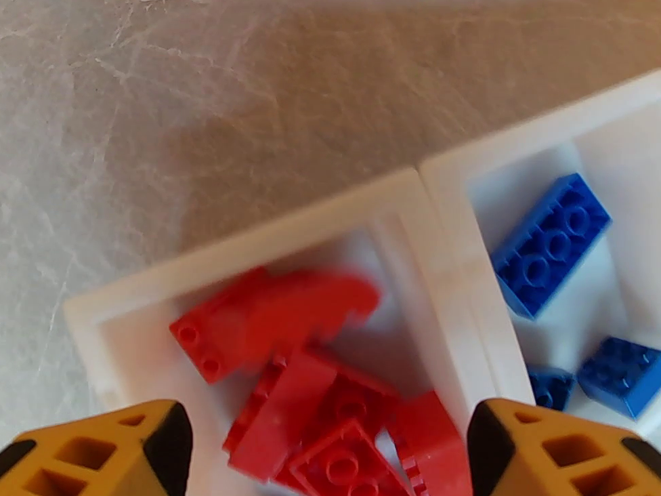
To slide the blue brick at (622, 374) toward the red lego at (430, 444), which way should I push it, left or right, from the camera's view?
Left

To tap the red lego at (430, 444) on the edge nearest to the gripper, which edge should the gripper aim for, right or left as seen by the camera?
Left

